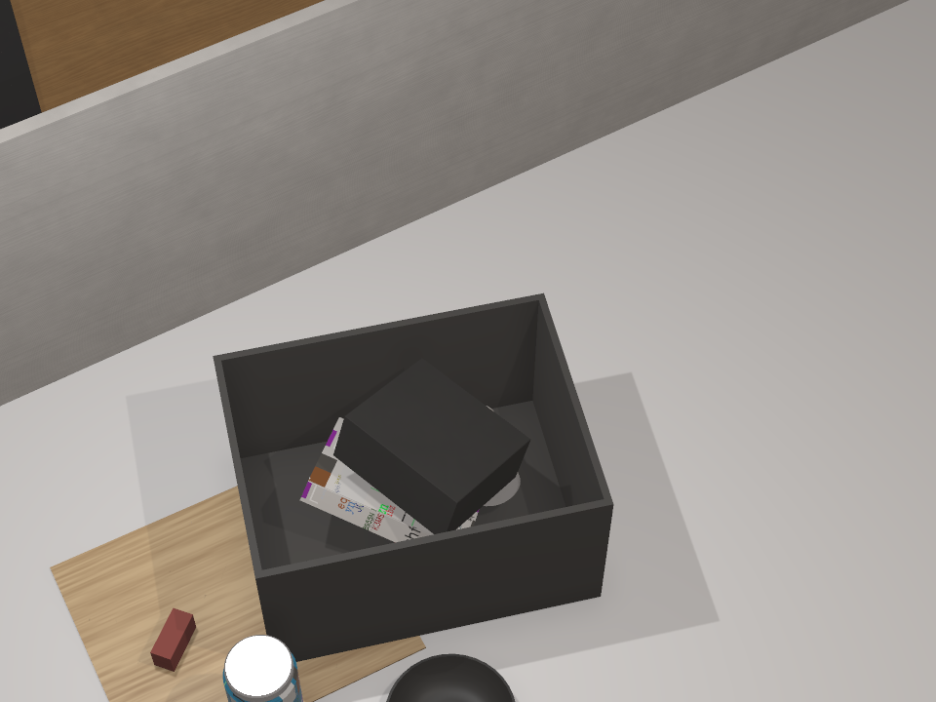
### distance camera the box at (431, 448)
approximately 2.01 m

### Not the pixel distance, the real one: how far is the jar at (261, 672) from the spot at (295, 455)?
approximately 0.39 m

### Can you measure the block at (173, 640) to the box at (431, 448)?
approximately 0.38 m

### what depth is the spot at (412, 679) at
approximately 2.05 m

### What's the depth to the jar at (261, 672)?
approximately 1.92 m

